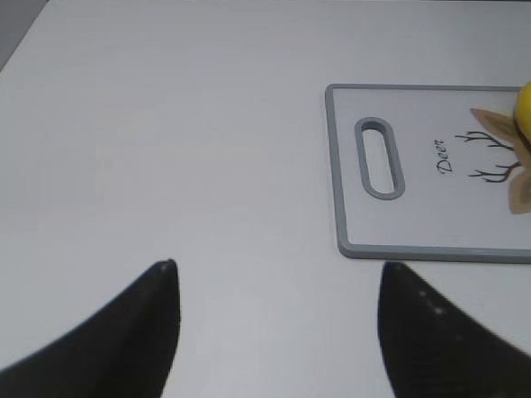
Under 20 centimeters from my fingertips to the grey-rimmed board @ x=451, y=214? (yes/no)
No.
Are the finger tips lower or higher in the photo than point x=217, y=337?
Higher.
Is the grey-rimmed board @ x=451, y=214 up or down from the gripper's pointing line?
Down.
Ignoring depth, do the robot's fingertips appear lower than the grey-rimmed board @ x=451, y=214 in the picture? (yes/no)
Yes.
